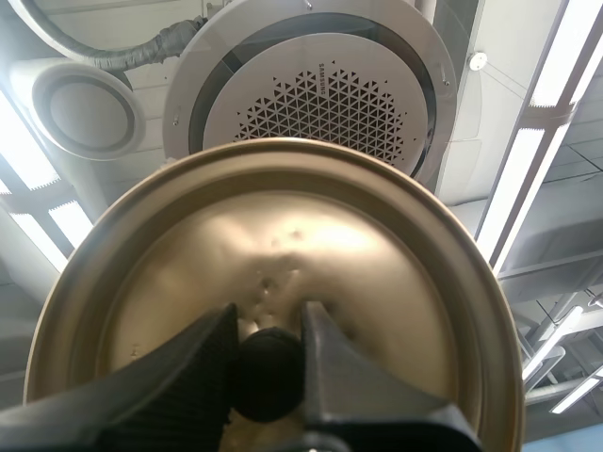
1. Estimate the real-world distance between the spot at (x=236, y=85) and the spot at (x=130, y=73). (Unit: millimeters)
Somewhere around 511mm.
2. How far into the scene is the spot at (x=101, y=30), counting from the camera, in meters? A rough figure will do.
It's roughly 1.26m from the lens.
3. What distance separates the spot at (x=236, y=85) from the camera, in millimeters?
I'd estimate 1141mm.
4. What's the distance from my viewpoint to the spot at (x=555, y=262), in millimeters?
It's about 2527mm away.
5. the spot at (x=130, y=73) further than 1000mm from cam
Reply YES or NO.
YES
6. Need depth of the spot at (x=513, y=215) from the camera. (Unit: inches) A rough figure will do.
80in, roughly.
